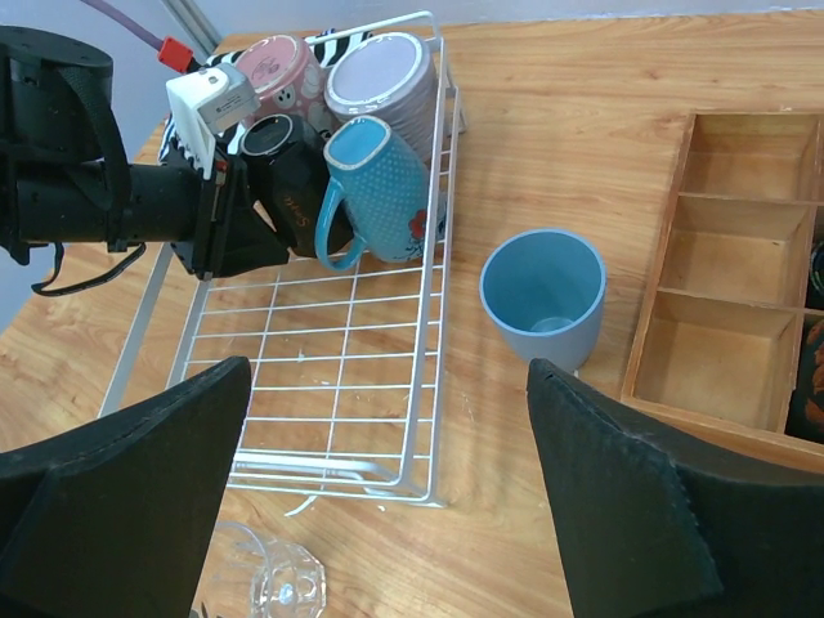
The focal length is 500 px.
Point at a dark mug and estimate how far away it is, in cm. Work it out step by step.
Location: (281, 147)
Edge pixels: (273, 114), (311, 256)
Apparent size = √((311 - 273)² + (256 - 114)²) = 147 px
Actual size ≈ 12.5 cm
Depth = focal length · actual size / apparent size = 500 · 12.5 / 147 = 42.5 cm
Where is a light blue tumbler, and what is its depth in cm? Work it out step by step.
Location: (545, 277)
Edge pixels: (526, 359), (558, 229)
Apparent size = √((558 - 526)² + (359 - 229)²) = 134 px
Actual size ≈ 9.1 cm
Depth = focal length · actual size / apparent size = 500 · 9.1 / 134 = 34.0 cm
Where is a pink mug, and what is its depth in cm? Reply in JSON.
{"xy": [281, 67], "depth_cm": 43.9}
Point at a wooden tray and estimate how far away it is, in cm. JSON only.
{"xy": [713, 359], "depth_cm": 35.4}
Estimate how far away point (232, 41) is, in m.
0.842
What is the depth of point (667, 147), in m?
0.454
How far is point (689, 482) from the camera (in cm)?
6.5
